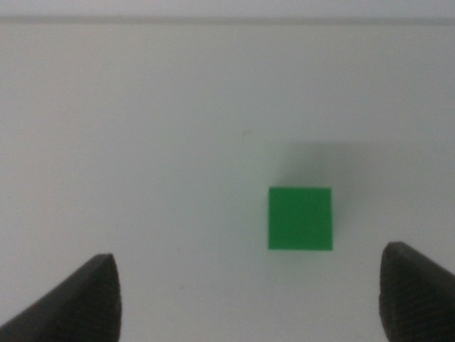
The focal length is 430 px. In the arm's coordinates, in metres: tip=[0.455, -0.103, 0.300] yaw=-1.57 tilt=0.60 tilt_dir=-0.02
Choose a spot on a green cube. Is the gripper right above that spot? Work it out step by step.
Green cube: pixel (300, 218)
Where the gripper would land: (244, 277)
Error right in the image ≈ 0.043 m
Error up in the image ≈ 0.043 m
Image right, in the arm's axes = (cos(yaw), sin(yaw)) = (cos(-1.57), sin(-1.57)) = (0.001, -1.000)
Image up, in the arm's axes = (-sin(yaw), cos(yaw)) = (1.000, 0.001)
Move = error right × image right + error up × image up = 0.043 × (0.001, -1.000) + 0.043 × (1.000, 0.001) = (0.043, -0.043) m
Goal = tip + move = (0.455, -0.103) + (0.043, -0.043) = (0.498, -0.146) m
Length of the move = √(0.043² + (-0.043)²) = 0.061 m
Lined up (within 0.02 m)? 0.061 ≥ 0.02, so no
